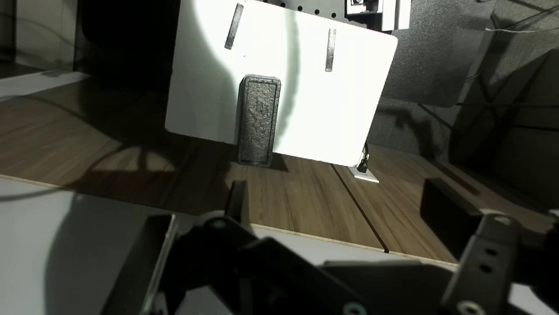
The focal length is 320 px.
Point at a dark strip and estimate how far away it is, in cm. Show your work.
Location: (332, 29)
Endpoints: (328, 71), (332, 28)
Size in the image = sqrt((332 - 328)**2 + (71 - 28)**2) = 43 px
Physical size ~ 5.6 cm
Depth = focal length * physical size / size in the image = 320 * 5.6 / 43 = 41.7 cm
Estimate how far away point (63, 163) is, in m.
0.604
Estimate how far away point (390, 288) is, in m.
0.087
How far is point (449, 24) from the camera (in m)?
0.479
